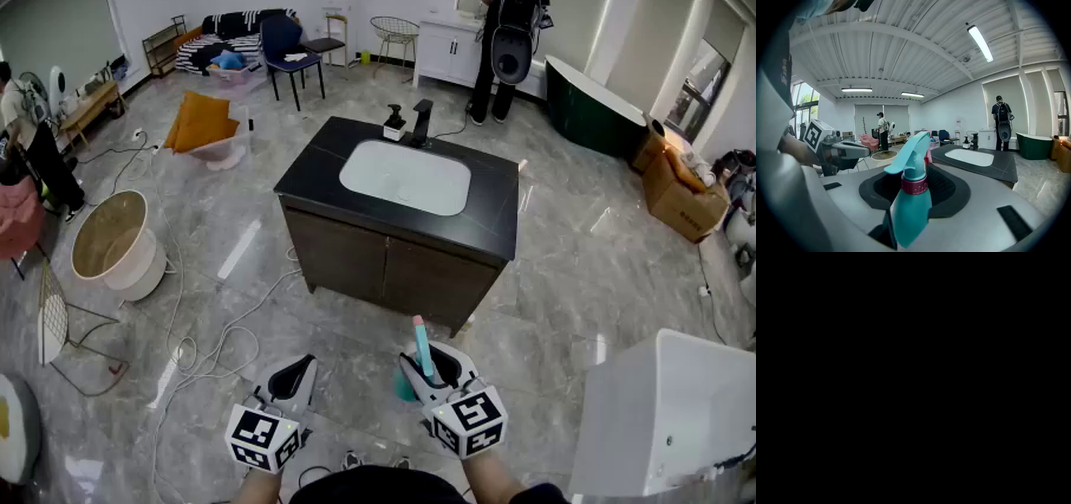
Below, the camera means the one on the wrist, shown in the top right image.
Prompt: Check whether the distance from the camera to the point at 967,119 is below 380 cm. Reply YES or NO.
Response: YES

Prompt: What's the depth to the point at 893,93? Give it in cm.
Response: That's 389.6 cm.

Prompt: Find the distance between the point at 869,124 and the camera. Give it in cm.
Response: It's about 413.1 cm away.

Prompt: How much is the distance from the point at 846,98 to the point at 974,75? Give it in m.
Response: 6.537 m or so.

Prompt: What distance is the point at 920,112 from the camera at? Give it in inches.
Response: It's 218.2 in away.

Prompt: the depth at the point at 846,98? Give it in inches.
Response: Roughly 133.0 in.

